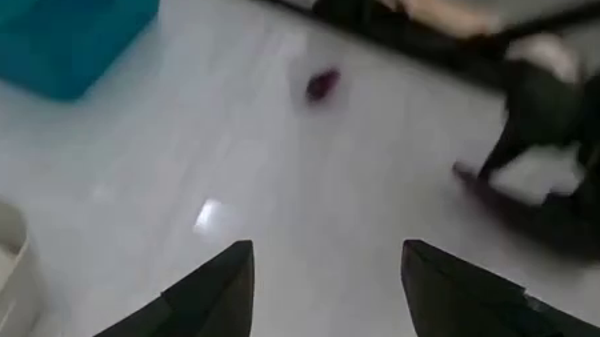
Input: How far ahead of the fingertips is the teal basket at pixel (38, 9), measured along the gripper's pointing direction (metres)? Tell me briefly.
Output: Something like 0.358 m.
Input: Right or left: which way to slide the gripper toward the teal basket at pixel (38, 9)? Tell me briefly.
Output: Left, that's it.
